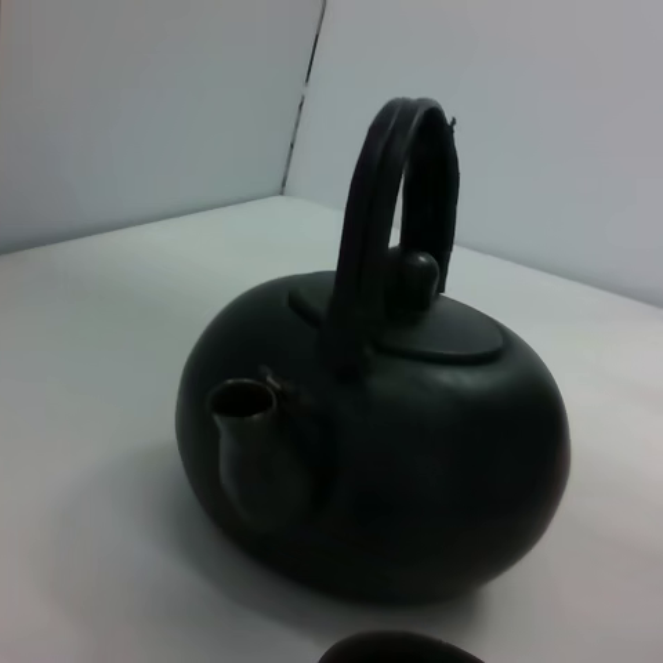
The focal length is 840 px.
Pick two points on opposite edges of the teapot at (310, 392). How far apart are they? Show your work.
True size ≈ 11.6 cm
Edge pixels: (179, 445), (493, 320)
Size in pixels = √((493 - 179)² + (445 - 320)²) = 338 px
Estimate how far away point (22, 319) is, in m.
0.443
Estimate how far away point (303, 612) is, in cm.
27.0
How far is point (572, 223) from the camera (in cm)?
72.8
